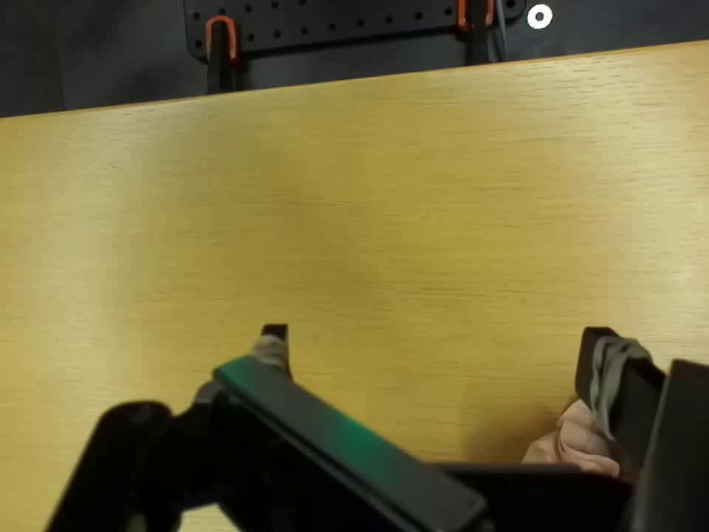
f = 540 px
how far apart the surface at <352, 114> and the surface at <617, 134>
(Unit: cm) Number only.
16.1

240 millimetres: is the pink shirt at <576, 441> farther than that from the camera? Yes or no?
Yes.

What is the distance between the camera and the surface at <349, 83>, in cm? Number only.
35.3

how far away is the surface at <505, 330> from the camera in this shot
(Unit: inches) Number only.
14.1

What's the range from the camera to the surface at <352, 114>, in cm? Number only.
35.5

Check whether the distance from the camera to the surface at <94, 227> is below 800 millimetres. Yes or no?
Yes.

